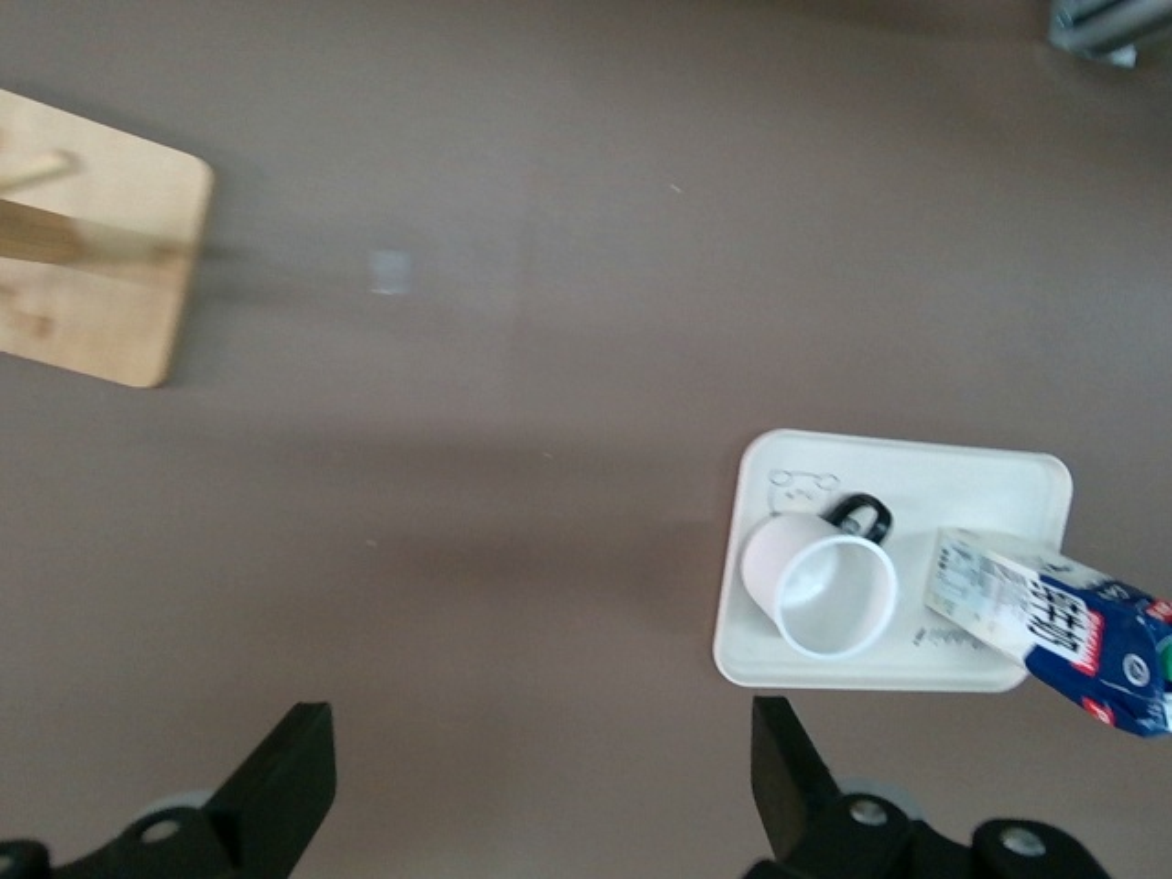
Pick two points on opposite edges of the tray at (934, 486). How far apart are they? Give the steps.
Physical size ≈ 21.8 cm
Edges: (881, 688), (904, 442)
Size in the image = √((904 - 881)² + (688 - 442)²) = 247 px
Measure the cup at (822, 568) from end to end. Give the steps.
Physical size ≈ 11.2 cm
Edges: (807, 512), (845, 655)
Size in the image = √((845 - 807)² + (655 - 512)²) = 148 px
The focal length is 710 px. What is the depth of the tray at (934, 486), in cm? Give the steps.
Distance from the camera = focal length × physical size / size in the image = 710 × 21.8 / 247 = 62.7 cm
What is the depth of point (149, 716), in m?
0.53
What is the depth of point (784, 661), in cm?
60.4
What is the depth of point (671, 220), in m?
0.53
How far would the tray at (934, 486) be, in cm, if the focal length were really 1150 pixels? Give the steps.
Distance from the camera = focal length × physical size / size in the image = 1150 × 21.8 / 247 = 101.5 cm
